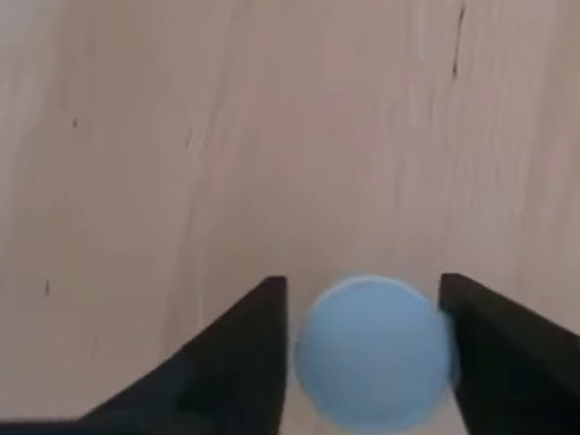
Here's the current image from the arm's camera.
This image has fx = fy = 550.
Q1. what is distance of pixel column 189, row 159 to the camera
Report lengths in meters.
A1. 0.158 metres

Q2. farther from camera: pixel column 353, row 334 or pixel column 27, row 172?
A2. pixel column 27, row 172

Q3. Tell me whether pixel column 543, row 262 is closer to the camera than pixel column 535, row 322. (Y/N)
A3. N

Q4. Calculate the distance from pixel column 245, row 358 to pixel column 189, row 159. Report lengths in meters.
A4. 0.094 metres

